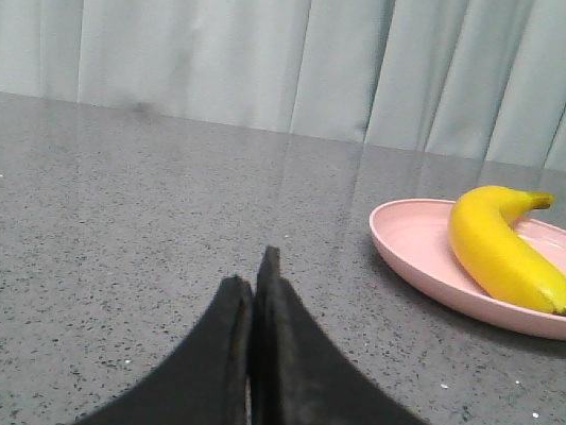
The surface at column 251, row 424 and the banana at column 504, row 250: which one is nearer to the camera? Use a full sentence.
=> Between the surface at column 251, row 424 and the banana at column 504, row 250, the one closer to the camera is the surface at column 251, row 424.
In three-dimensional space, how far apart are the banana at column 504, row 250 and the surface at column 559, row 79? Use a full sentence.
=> The distance separating the banana at column 504, row 250 and the surface at column 559, row 79 is roughly 540 millimetres.
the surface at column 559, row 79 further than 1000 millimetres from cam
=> no
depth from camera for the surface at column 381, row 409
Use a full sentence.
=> The estimated depth of the surface at column 381, row 409 from the camera is 71 millimetres.
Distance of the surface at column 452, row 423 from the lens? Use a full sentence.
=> The surface at column 452, row 423 is at a depth of 253 millimetres.
